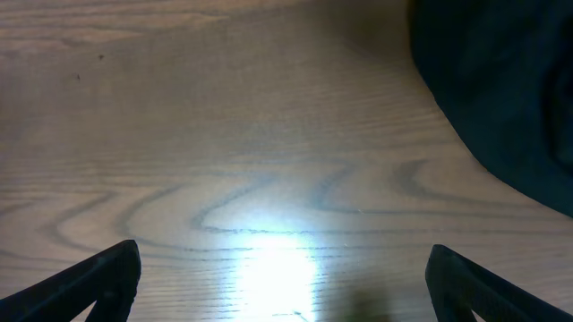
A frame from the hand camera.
**Along the viewing direction, how far away is the dark cloth at pixel <501, 88>? No need to be exact.**
27 cm.

**Please compute the straight-line distance between the dark cloth at pixel <501, 88> and point <455, 254>. No need to be exact.**
26 cm.

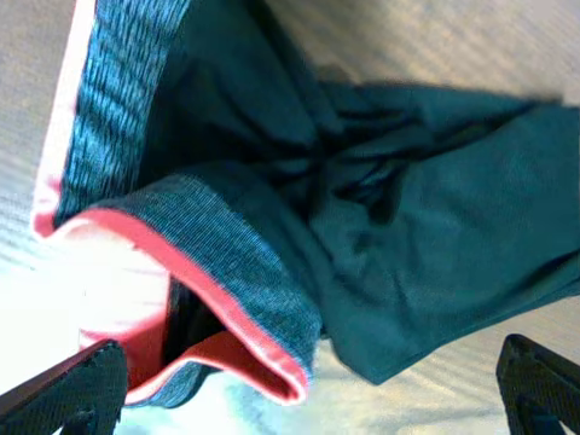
**Along the viewing direction, how far away is point <305, 270>? No need to be exact.**
20 cm.

**Please compute the straight-line distance between point <422, 145> and point <276, 289>. No need to be exact.**
14 cm.

